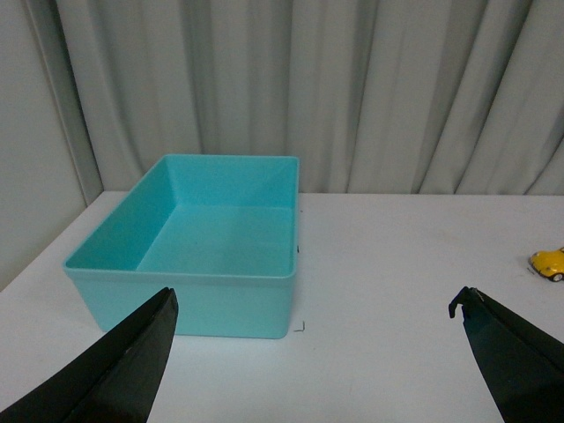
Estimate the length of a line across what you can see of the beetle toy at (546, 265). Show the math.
True span ≈ 4.0 cm
Edges: (546, 250), (546, 278)
Apparent span = 278 - 250 = 28 px
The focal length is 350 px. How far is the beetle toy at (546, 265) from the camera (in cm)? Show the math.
Depth = focal length × true span / apparent span = 350 × 4.0 / 28 = 50.0 cm
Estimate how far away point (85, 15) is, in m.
0.511
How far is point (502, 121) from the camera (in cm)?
59.5
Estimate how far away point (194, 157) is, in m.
0.589
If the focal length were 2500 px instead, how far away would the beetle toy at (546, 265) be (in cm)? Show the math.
Depth = focal length × true span / apparent span = 2500 × 4.0 / 28 = 357.1 cm
